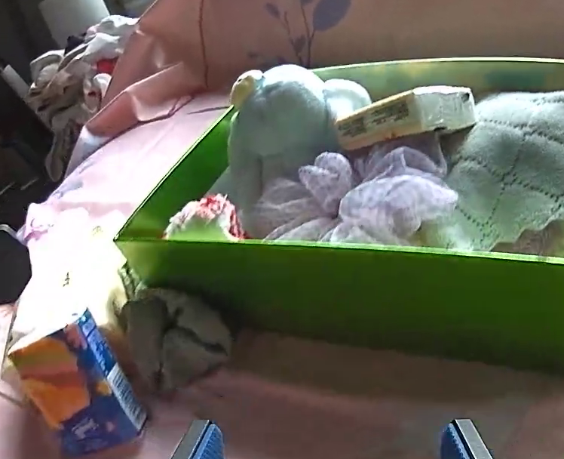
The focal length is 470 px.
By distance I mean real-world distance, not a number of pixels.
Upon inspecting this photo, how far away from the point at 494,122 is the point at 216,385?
0.214 m

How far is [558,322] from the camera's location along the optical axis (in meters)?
0.156

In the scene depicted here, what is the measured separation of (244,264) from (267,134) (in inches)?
4.38

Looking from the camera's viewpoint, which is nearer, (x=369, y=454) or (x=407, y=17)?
(x=369, y=454)

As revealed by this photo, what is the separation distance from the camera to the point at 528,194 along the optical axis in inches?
8.78

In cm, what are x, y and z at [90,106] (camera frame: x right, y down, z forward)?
(-29.5, -19.7, 66.0)

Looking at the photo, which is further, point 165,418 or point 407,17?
point 407,17

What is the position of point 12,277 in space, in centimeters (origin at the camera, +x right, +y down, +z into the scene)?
(-6.4, 0.9, 9.6)

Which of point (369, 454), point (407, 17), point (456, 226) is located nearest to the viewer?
point (369, 454)

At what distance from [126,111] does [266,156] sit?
0.366 meters

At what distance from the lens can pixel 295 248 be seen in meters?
0.193

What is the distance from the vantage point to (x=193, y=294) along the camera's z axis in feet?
0.823

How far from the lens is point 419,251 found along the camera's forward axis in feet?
0.542

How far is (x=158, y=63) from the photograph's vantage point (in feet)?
2.016

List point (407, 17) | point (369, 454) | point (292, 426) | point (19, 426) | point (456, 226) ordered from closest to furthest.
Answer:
1. point (369, 454)
2. point (292, 426)
3. point (456, 226)
4. point (19, 426)
5. point (407, 17)

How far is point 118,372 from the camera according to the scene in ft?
0.756

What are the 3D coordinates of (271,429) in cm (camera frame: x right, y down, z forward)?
(-0.7, 9.4, 20.6)

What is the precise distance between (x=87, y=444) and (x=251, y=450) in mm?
95

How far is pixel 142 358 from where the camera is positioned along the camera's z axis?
241 mm

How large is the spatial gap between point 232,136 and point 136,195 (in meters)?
0.159

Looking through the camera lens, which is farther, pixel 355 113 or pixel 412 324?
pixel 355 113

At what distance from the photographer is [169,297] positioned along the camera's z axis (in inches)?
9.98
